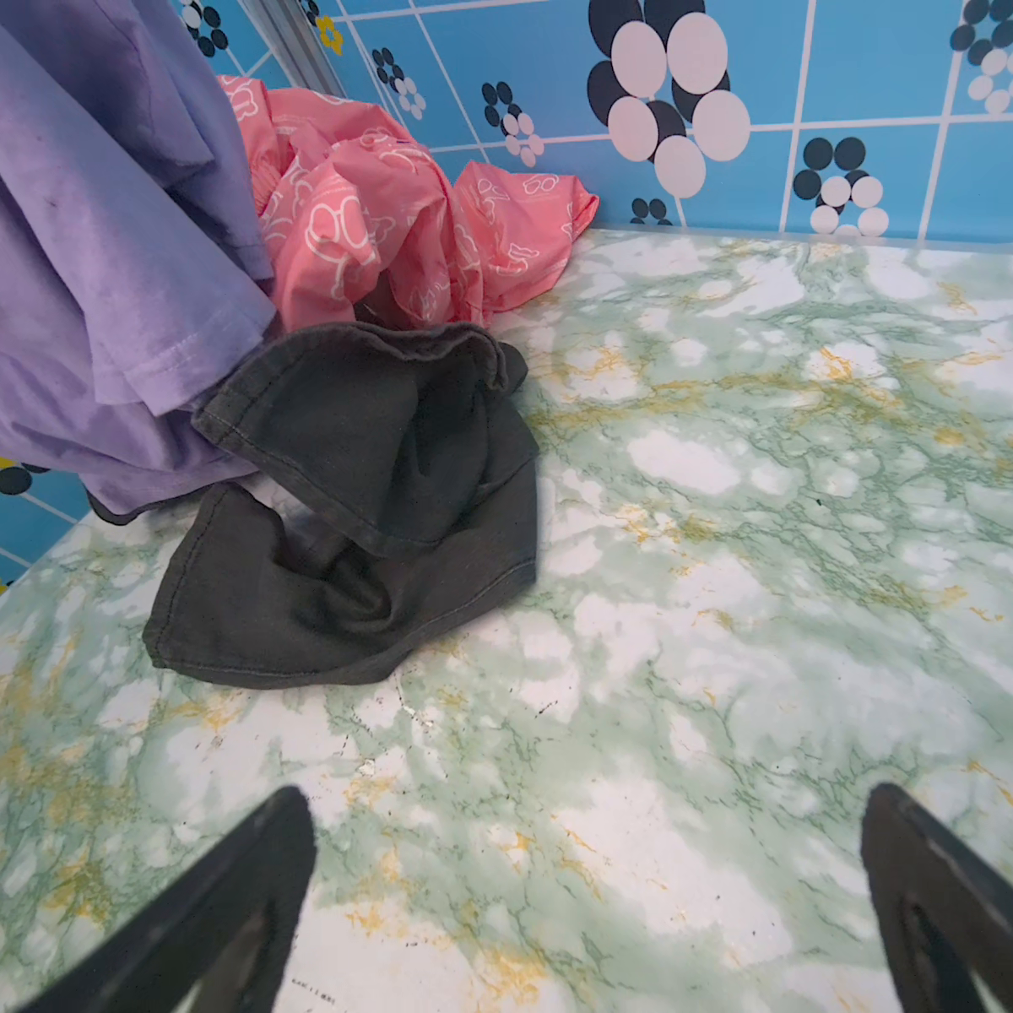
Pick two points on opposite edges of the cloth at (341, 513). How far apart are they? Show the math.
Physical size ≈ 20.3 cm
Endpoints: (341, 324), (341, 682)
Size in the image = 682 - 324 = 358 px
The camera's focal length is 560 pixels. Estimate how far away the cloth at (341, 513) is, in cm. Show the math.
Depth = focal length · physical size / size in the image = 560 · 20.3 / 358 = 31.8 cm
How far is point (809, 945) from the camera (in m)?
0.232
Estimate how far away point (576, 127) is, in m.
0.585
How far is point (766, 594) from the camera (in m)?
0.322
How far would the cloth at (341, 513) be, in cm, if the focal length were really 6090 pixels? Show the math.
Depth = focal length · physical size / size in the image = 6090 · 20.3 / 358 = 345.3 cm
